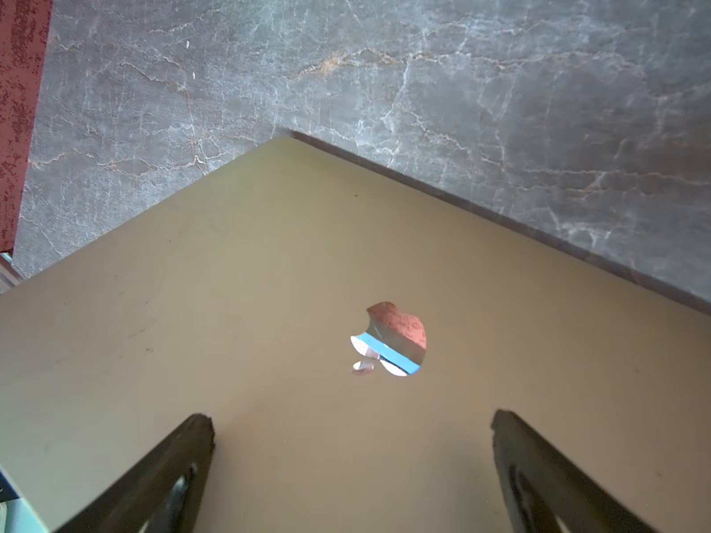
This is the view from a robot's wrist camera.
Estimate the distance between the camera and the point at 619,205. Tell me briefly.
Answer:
Maybe 7.0 in.
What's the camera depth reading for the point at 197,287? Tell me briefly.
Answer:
5.3 in from the camera.
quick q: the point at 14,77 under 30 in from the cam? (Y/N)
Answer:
Y.
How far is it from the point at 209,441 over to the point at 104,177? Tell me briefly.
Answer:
14.5 in or so.
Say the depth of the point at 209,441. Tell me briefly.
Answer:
Somewhere near 3.7 in.
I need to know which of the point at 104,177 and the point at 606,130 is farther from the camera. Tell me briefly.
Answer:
The point at 104,177 is farther.
